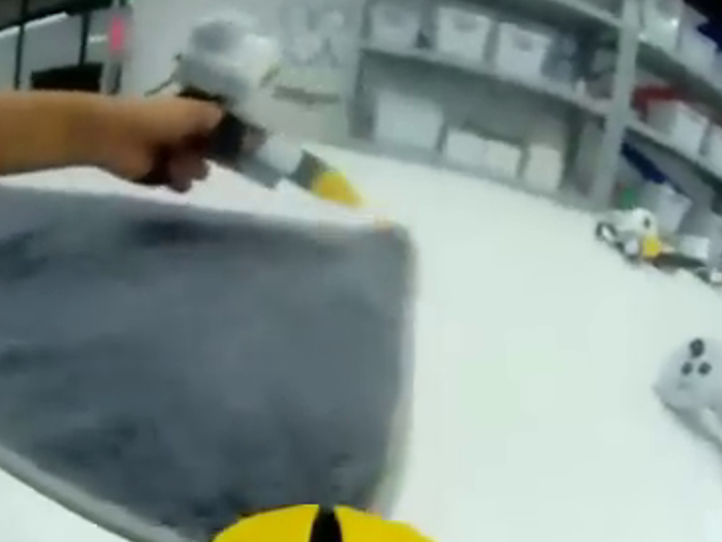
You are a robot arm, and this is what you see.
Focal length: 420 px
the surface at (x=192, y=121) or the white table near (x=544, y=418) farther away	surface at (x=192, y=121)
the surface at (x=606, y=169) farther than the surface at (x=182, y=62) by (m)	1.76
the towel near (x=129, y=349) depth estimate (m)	0.18
